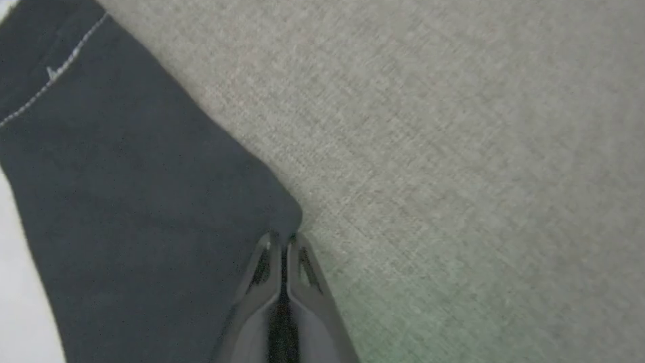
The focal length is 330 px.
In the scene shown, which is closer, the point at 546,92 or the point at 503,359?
the point at 503,359

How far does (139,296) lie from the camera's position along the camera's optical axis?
0.092 metres

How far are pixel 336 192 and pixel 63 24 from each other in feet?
0.343

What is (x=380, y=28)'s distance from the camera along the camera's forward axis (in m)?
0.122

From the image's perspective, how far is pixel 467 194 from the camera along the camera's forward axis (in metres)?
0.114

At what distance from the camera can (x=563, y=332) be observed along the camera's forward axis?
0.362 feet

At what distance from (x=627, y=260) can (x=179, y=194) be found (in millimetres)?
150

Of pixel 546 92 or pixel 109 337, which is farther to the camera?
pixel 546 92

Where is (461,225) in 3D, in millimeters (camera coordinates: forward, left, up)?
(112, -44, -14)

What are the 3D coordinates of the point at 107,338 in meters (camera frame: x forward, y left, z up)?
(0.088, 0.063, -0.046)

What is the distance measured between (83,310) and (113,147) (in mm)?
51

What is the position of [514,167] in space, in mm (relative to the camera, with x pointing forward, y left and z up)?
(119, -64, 4)

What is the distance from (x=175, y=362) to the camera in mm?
89

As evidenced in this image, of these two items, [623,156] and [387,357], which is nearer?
[387,357]

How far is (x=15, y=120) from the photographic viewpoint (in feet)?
0.319

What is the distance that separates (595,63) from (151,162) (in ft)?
0.534

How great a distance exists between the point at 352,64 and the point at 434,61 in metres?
0.029

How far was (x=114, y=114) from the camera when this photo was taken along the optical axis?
102 millimetres

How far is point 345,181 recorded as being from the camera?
0.109 metres

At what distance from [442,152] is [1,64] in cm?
14.6

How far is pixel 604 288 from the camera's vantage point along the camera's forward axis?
0.378ft
